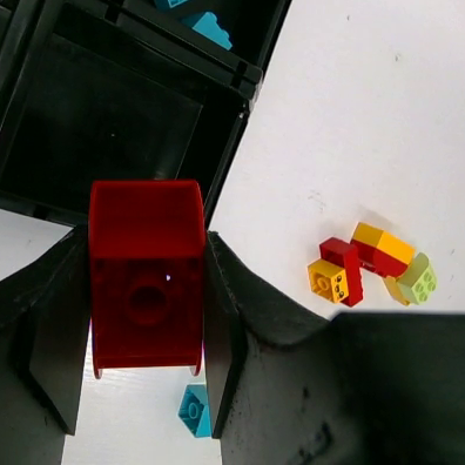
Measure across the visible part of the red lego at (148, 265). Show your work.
Real span ~ 5.6 cm
Endpoints: (146, 180), (151, 365)
Apparent span = sqrt((151 - 146)**2 + (365 - 180)**2) = 185 px
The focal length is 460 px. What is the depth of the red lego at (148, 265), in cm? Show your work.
Distance = focal length * real span / apparent span = 460 * 5.6 / 185 = 13.9 cm
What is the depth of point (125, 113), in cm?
33.8
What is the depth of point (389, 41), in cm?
45.6
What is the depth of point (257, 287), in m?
0.095
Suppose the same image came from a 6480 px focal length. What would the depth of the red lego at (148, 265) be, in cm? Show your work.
Distance = focal length * real span / apparent span = 6480 * 5.6 / 185 = 196.2 cm
